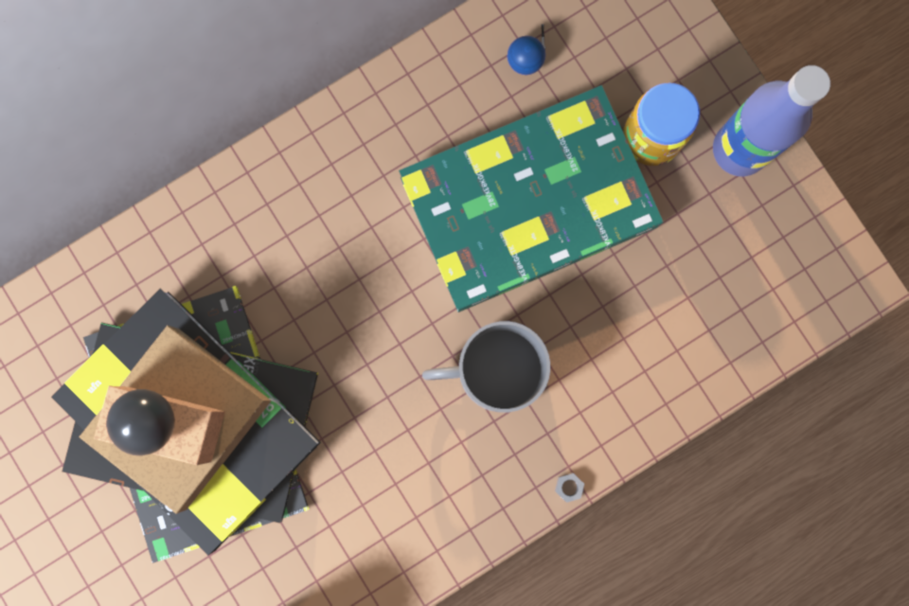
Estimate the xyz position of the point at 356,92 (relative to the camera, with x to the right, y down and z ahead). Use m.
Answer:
(-0.103, -0.221, 1.164)

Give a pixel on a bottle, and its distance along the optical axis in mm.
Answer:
(769, 122), 996 mm

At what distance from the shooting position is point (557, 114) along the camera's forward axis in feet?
3.688

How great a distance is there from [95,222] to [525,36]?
90.6 centimetres

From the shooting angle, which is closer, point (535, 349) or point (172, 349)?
point (172, 349)

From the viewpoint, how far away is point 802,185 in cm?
115.3

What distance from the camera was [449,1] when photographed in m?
1.773

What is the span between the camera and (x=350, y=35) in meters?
1.659

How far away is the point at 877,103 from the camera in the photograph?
190.3cm

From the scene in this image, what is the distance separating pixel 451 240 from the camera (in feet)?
3.648

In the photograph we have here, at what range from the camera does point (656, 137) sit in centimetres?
105.8

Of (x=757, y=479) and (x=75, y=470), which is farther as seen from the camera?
(x=757, y=479)

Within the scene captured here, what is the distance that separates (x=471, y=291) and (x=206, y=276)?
0.902 ft

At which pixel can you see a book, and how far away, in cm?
(530,198), 111.6 cm

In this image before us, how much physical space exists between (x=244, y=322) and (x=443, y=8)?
2.778 feet

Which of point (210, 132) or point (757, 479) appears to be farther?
point (757, 479)

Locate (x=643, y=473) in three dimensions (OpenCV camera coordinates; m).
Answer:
(0.314, 0.284, 1.844)

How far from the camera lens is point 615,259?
1.146 meters

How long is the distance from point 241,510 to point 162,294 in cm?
22.5
